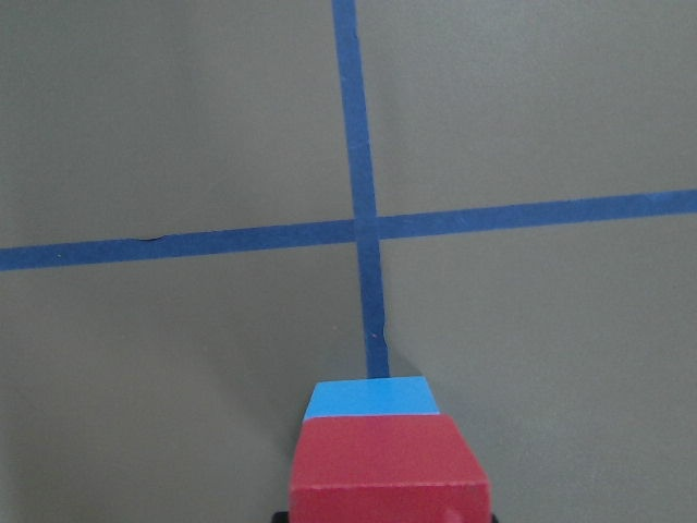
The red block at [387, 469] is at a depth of 0.14 metres.
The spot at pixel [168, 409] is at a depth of 0.23 metres.
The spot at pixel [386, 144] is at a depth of 0.22 metres.
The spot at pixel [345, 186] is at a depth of 0.22 metres.
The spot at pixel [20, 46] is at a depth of 0.22 metres.
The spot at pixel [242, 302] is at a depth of 0.23 metres.
